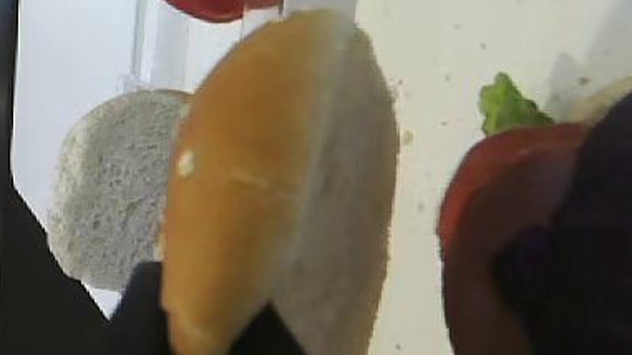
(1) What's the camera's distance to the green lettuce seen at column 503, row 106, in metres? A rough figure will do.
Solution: 0.19 m
